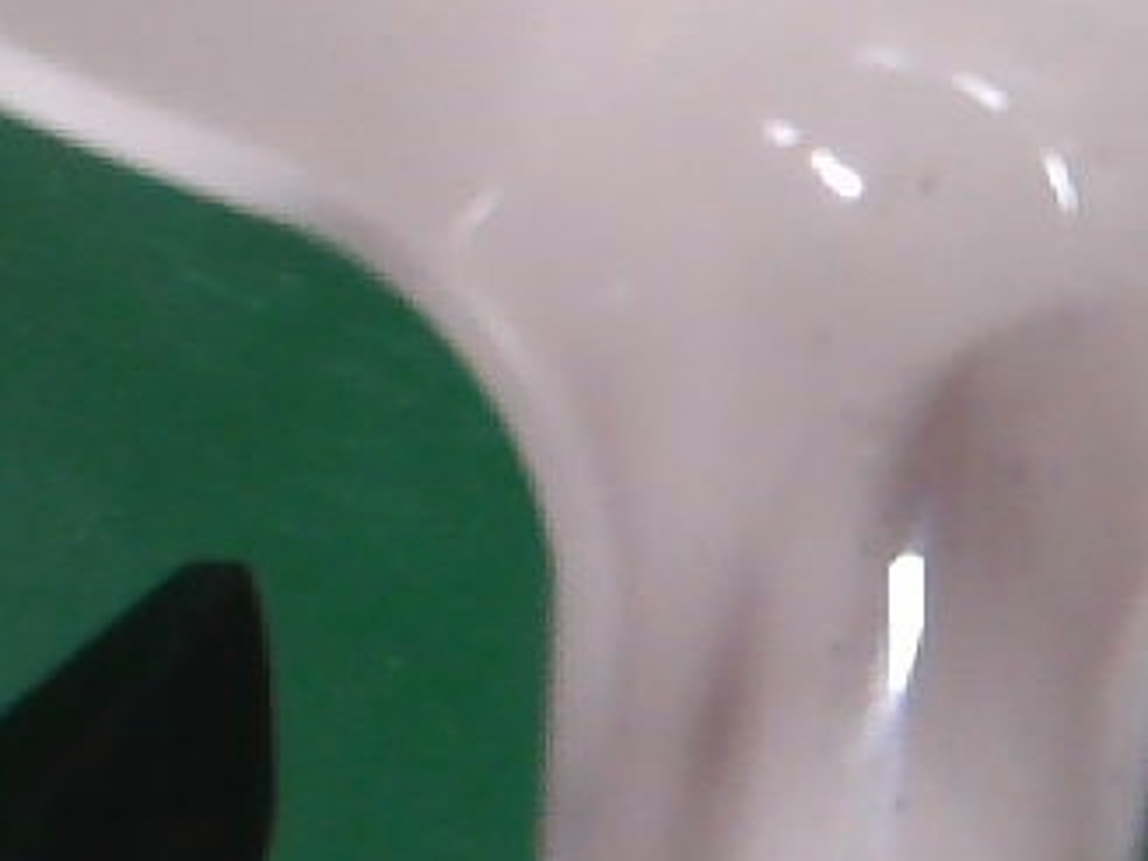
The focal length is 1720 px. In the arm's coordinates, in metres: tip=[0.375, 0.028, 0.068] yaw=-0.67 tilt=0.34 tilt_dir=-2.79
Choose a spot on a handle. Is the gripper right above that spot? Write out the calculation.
Handle: at (841, 806)
Spot straight below the gripper: (735, 666)
Gap right in the image: about 0.008 m
Gap up in the image: about 0.003 m
Image right, in the arm's axes = (cos(yaw), sin(yaw)) = (cos(-0.67), sin(-0.67)) = (0.784, -0.621)
Image up, in the arm's axes = (-sin(yaw), cos(yaw)) = (0.621, 0.784)
Move = gap right * image right + gap up * image up = 0.008 * (0.784, -0.621) + 0.003 * (0.621, 0.784) = (0.008, -0.003) m
New position = tip + move = (0.375, 0.028) + (0.008, -0.003) = (0.383, 0.025) m
Length of the move = sqrt(0.008^2 + (-0.003)^2) = 0.009 m
Lined up (within 0.02 m)? 0.009 < 0.02, so yes
